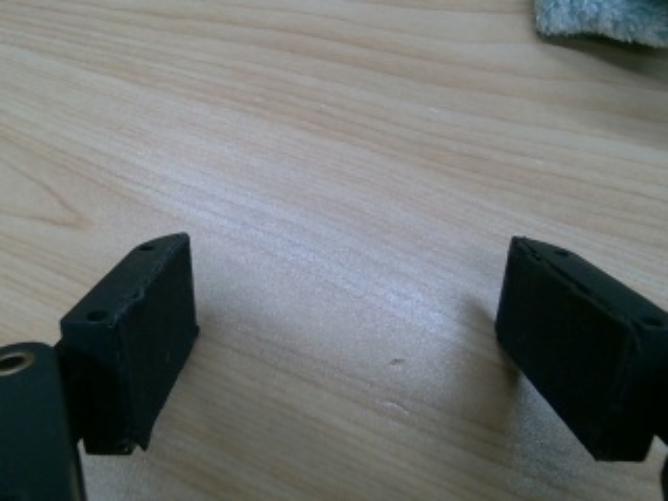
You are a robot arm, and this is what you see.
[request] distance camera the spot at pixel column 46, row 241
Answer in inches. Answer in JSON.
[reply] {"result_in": 4.3}
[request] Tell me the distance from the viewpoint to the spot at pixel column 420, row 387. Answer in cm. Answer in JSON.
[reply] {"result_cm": 9.9}
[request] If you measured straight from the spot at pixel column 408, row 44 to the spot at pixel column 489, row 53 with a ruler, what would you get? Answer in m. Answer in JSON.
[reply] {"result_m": 0.027}
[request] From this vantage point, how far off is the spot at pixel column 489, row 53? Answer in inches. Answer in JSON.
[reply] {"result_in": 5.9}
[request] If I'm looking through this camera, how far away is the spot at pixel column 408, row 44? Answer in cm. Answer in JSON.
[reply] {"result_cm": 15.1}
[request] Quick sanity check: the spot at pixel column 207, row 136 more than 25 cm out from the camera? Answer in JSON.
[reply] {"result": false}
